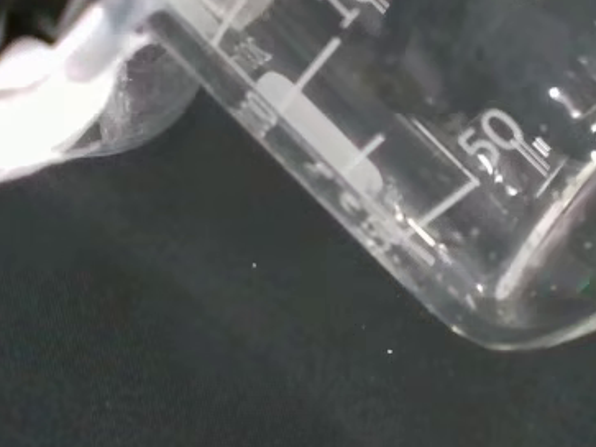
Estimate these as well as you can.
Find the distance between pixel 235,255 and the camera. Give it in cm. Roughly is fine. About 26cm
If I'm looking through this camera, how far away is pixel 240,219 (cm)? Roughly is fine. About 26cm
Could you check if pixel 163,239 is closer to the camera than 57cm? Yep
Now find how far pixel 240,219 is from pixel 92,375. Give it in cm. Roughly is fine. About 5cm
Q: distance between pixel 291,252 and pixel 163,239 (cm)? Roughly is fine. About 3cm
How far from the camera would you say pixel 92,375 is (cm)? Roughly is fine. About 24cm
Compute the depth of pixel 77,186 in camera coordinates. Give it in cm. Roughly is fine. About 25cm
